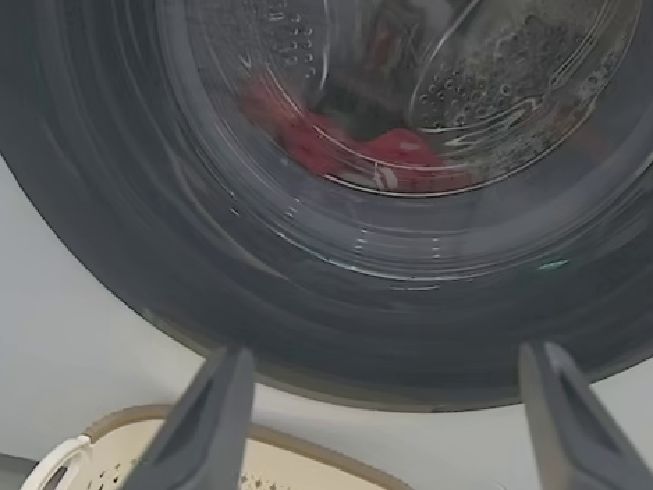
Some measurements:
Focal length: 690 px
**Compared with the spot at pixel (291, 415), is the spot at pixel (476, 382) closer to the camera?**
yes

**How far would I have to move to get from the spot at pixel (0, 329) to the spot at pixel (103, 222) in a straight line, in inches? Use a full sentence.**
The distance separating the spot at pixel (0, 329) and the spot at pixel (103, 222) is roughly 5.8in.

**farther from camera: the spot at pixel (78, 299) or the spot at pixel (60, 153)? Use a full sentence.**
Depth comparison of the spot at pixel (78, 299) and the spot at pixel (60, 153): the farther is the spot at pixel (78, 299).

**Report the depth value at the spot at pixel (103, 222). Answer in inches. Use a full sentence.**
The range from the camera to the spot at pixel (103, 222) is 14.4in.

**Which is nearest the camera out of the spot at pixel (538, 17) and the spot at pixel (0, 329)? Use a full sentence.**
Of the spot at pixel (538, 17) and the spot at pixel (0, 329), the shallower in depth is the spot at pixel (538, 17).

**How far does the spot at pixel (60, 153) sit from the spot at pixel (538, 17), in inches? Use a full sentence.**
The vector from the spot at pixel (538, 17) to the spot at pixel (60, 153) has a length of 10.4in.

